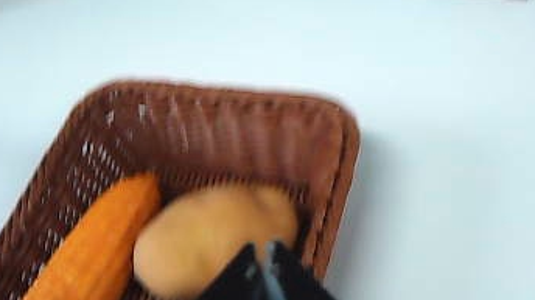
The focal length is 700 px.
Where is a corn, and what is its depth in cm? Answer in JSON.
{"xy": [83, 277], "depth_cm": 38.7}
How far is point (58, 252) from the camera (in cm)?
40.0
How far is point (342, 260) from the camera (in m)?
0.431
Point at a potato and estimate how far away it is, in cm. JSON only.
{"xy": [216, 240], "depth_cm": 36.4}
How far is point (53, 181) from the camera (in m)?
0.436
